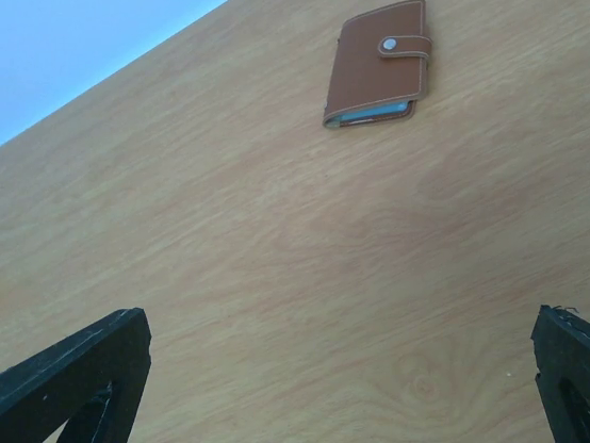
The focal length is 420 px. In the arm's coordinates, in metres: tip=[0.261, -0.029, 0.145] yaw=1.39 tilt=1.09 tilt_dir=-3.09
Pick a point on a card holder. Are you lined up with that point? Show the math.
Card holder: pixel (379, 75)
Where the gripper would land, going straight down: (459, 401)
Error right in the picture ~ -0.022 m
Error up in the picture ~ 0.214 m
Picture right, in the arm's axes = (cos(yaw), sin(yaw)) = (cos(1.39), sin(1.39)) = (0.180, 0.984)
Picture up, in the arm's axes = (-sin(yaw), cos(yaw)) = (-0.984, 0.180)
Move = error right * picture right + error up * picture up = -0.022 * (0.180, 0.984) + 0.214 * (-0.984, 0.180) = (-0.215, 0.017) m
Target = tip + move = (0.261, -0.029) + (-0.215, 0.017) = (0.046, -0.012) m
Length of the move = sqrt((-0.215)**2 + 0.017**2) = 0.216 m
Lined up (within 0.02 m)? 0.216 >= 0.02, so no
